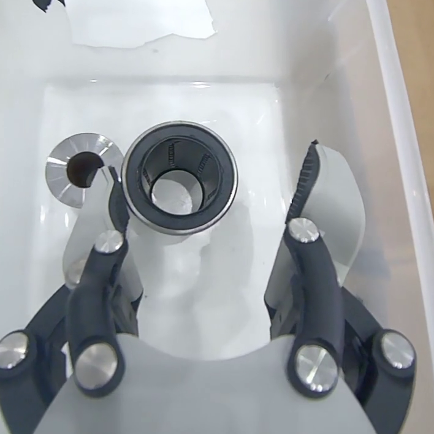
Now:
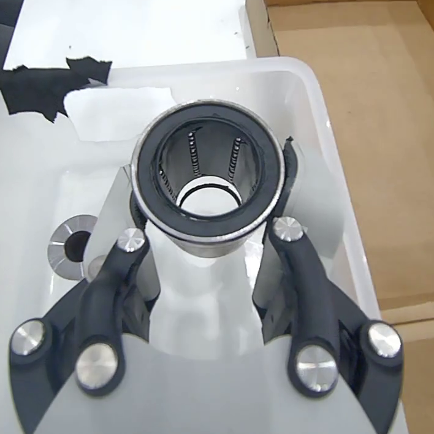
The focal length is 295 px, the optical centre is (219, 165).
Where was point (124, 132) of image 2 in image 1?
[131, 36]
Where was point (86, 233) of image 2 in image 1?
[92, 155]
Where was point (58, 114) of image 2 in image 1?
[53, 1]
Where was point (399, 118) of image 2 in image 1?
[416, 59]
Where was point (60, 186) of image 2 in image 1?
[43, 100]
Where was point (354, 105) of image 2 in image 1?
hidden
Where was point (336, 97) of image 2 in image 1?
hidden
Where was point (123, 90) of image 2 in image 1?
out of view
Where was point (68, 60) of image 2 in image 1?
out of view
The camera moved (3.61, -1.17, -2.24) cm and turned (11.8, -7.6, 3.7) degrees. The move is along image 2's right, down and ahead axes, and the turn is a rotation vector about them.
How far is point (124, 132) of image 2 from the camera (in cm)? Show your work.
Match in image 1: (131, 36)
Lens distortion: small
Corrected for the turn = (131, 36) rotated by (-11.8, 7.6, -3.7) degrees = (171, 110)
Shift in x = 171 - 124 = 47 px
Pixels from centre = 171 - 219 = -48 px
Depth = (focal length * move right - pixels from centre * move ahead) / shift = (295 * 3.61 - (-48) * (-2.24)) / 47 = (1064.95 - 107.52) / 47 = 957.43 / 47 = 20.4 cm
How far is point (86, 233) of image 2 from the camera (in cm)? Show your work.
Match in image 1: (92, 155)
Lens distortion: small
Corrected for the turn = (92, 155) rotated by (-11.8, 7.6, -3.7) degrees = (136, 222)
Shift in x = 136 - 86 = 50 px
Pixels from centre = 136 - 219 = -83 px
Depth = (focal length * move right - pixels from centre * move ahead) / shift = (295 * 3.61 - (-83) * (-2.24)) / 50 = (1064.95 - 185.92) / 50 = 879.03 / 50 = 17.6 cm
